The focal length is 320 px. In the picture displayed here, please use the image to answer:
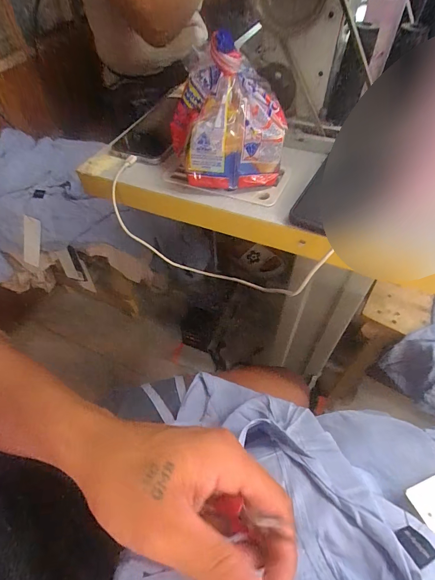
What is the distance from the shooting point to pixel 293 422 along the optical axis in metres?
0.35

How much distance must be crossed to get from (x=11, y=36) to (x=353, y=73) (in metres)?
0.77

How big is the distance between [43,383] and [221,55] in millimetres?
345

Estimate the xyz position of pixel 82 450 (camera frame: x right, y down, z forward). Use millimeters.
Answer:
(-84, 100, 200)

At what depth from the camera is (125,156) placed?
16.65 inches

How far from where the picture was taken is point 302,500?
0.28m

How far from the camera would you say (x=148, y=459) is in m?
0.19

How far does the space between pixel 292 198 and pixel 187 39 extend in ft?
1.79

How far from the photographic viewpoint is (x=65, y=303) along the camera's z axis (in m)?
1.19

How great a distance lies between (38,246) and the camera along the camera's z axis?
767mm

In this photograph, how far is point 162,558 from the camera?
163 mm

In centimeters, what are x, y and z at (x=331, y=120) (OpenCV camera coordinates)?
(16.9, -25.1, 47.6)

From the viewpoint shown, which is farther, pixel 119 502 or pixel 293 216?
pixel 293 216

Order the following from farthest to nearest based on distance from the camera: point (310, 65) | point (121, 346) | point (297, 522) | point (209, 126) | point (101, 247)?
point (121, 346) > point (101, 247) > point (310, 65) > point (209, 126) > point (297, 522)

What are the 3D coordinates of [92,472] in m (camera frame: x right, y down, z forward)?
(-0.076, 0.111, 0.195)

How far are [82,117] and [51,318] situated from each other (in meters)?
0.69

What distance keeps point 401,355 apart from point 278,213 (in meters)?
0.41

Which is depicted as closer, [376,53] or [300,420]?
[300,420]

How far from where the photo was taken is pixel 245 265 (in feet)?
3.65

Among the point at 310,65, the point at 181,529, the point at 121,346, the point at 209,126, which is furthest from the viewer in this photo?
the point at 121,346

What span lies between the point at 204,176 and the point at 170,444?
0.935 ft

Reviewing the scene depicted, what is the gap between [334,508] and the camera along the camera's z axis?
26.9cm
